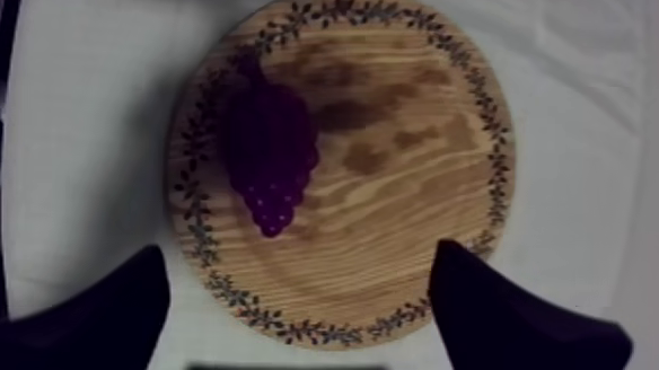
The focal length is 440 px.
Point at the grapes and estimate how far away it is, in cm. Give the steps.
Location: (266, 160)
Edge pixels: (235, 92), (301, 199)
Size in the image = sqrt((301 - 235)^2 + (199 - 92)^2) = 126 px
Real size: about 8.9 cm
Depth = focal length * real size / size in the image = 440 * 8.9 / 126 = 31.1 cm
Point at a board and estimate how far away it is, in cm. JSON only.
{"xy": [411, 183], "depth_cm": 36.2}
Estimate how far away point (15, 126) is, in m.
0.275
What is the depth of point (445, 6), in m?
0.351
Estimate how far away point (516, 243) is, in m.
0.402
